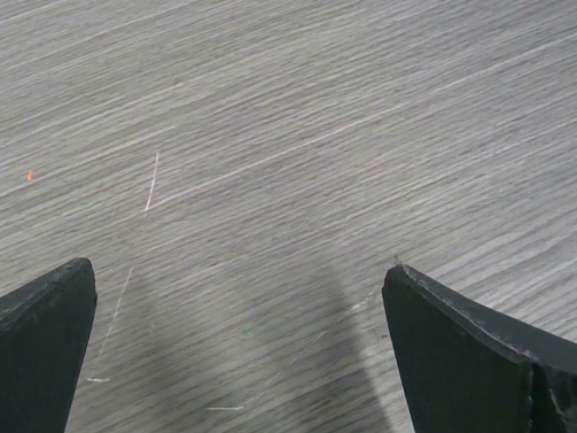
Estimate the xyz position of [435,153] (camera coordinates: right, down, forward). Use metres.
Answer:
(0.061, -0.026, 0.214)

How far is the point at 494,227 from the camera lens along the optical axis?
201mm

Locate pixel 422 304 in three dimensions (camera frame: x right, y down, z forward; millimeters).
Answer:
(32, 21, 121)

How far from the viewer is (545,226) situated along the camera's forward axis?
203mm

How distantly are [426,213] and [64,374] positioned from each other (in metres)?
0.144

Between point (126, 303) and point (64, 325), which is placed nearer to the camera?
point (64, 325)

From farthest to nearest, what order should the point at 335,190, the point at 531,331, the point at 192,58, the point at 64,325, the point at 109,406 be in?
the point at 192,58, the point at 335,190, the point at 109,406, the point at 64,325, the point at 531,331

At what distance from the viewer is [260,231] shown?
0.197 metres

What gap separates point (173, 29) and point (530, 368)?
0.215 m

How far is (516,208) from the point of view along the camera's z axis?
0.205 metres

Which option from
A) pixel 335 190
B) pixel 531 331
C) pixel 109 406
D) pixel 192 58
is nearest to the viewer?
pixel 531 331

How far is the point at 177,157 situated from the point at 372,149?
3.25 inches

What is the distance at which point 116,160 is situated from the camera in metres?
0.207

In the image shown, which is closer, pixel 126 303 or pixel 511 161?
pixel 126 303

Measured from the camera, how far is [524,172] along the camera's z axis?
0.212 metres

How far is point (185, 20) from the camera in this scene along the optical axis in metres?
0.238

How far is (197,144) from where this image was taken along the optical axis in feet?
0.693

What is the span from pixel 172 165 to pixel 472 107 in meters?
0.133

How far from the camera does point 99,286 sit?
185 millimetres

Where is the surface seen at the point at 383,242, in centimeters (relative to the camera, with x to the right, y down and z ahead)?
(3.7, 1.0, 19.7)

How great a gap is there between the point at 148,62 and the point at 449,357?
187mm

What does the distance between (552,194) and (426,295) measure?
11.8cm

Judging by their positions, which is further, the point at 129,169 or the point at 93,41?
the point at 93,41
